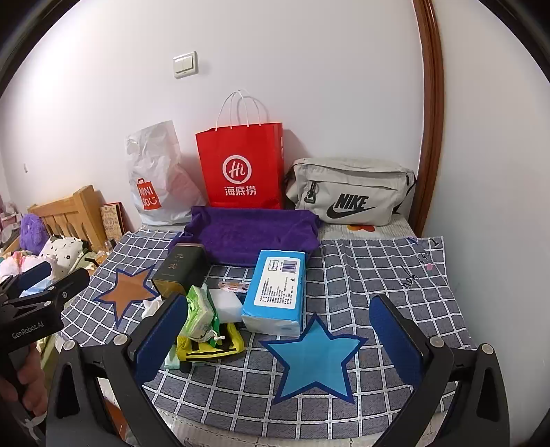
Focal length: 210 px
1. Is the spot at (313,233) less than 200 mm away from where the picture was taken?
no
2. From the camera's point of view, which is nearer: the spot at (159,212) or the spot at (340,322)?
The nearer one is the spot at (340,322).
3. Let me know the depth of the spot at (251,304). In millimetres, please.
It's about 313 mm away.
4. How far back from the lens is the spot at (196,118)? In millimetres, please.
Its depth is about 628 mm.
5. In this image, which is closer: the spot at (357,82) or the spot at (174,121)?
The closer one is the spot at (357,82).
